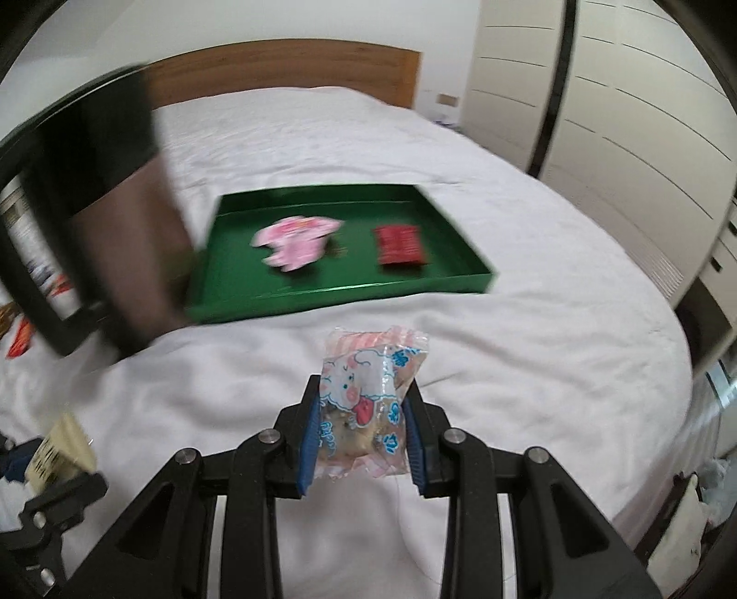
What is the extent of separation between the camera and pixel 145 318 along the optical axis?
7.65 inches

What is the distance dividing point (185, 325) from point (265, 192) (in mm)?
227

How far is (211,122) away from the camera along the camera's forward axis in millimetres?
904

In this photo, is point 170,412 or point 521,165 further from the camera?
point 521,165

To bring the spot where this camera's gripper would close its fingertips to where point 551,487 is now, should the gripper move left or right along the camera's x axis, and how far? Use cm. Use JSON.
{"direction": "right", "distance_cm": 4.9}

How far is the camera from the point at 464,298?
272 mm

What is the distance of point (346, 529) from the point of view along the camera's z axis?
0.410 ft

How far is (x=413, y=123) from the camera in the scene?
112.6 cm

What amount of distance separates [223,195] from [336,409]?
1.197 ft

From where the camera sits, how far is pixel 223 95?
41.75 inches

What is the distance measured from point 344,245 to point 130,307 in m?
0.24

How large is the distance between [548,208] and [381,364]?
655 millimetres

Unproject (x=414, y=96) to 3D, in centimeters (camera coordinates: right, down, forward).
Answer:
(38.2, -148.9, 157.2)

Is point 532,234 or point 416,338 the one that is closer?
point 416,338

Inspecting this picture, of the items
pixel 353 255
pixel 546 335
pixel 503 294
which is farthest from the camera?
pixel 353 255

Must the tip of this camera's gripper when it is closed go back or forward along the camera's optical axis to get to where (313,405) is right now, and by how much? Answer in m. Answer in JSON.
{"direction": "back", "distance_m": 0.034}

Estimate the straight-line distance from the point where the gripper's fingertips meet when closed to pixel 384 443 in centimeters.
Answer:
4.1

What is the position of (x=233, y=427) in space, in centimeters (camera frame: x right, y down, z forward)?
(-8.2, 7.7, 15.9)

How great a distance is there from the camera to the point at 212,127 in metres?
0.84

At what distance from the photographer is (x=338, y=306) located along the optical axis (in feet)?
0.82

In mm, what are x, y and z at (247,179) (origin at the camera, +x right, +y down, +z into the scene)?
(-193, -220, 423)

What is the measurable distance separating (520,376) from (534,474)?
178 millimetres

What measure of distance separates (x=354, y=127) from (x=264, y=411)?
101.7 cm

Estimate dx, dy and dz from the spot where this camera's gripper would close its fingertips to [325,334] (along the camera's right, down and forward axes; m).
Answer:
(-0.029, -0.015, 0.098)

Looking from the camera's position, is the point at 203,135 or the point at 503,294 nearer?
the point at 503,294

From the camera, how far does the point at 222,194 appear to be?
1.129 ft

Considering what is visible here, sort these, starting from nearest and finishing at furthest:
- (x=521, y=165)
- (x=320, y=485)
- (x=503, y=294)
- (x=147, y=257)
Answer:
(x=320, y=485)
(x=147, y=257)
(x=503, y=294)
(x=521, y=165)
